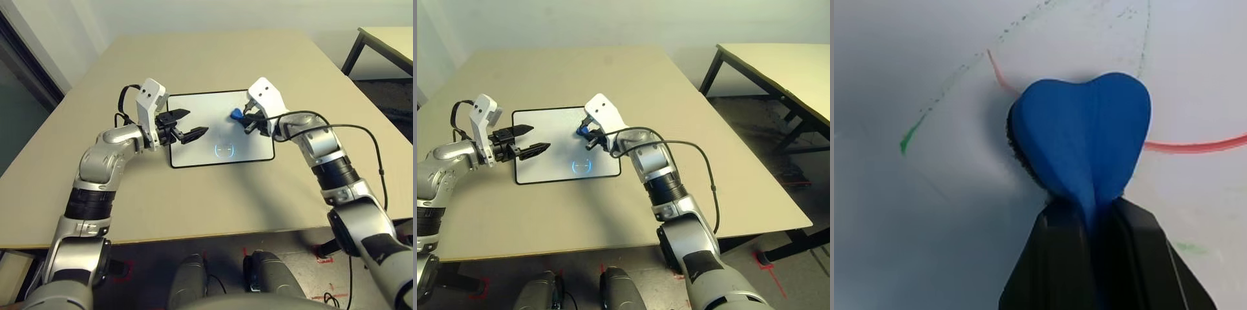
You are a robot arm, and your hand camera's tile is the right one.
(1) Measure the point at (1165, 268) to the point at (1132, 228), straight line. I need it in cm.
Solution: 1.5 centimetres
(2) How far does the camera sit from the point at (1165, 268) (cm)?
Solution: 9.7 centimetres
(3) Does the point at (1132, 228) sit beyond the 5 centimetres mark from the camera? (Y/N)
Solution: Y
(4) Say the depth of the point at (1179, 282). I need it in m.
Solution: 0.095 metres
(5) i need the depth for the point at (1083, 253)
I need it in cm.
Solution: 10.1 centimetres
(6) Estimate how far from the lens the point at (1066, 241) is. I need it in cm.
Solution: 10.5 centimetres
